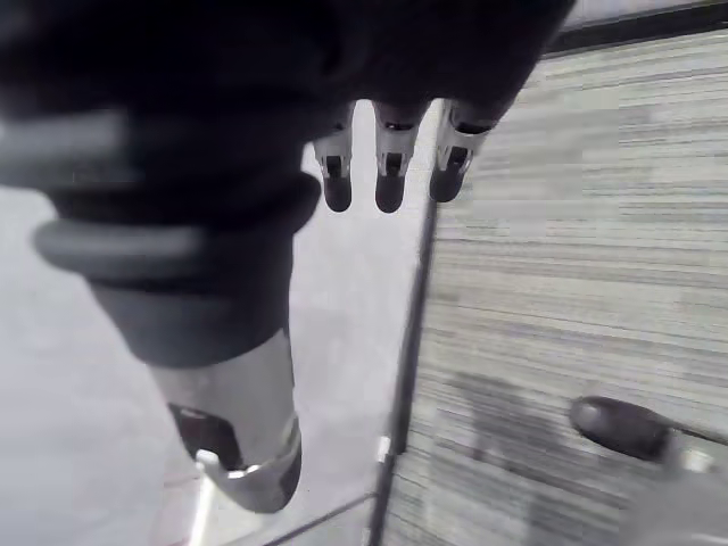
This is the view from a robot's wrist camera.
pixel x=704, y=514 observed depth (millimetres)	221
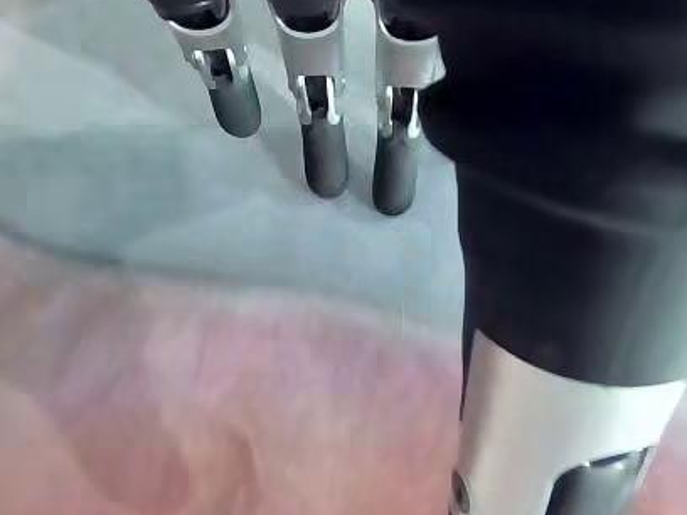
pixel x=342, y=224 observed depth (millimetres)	145
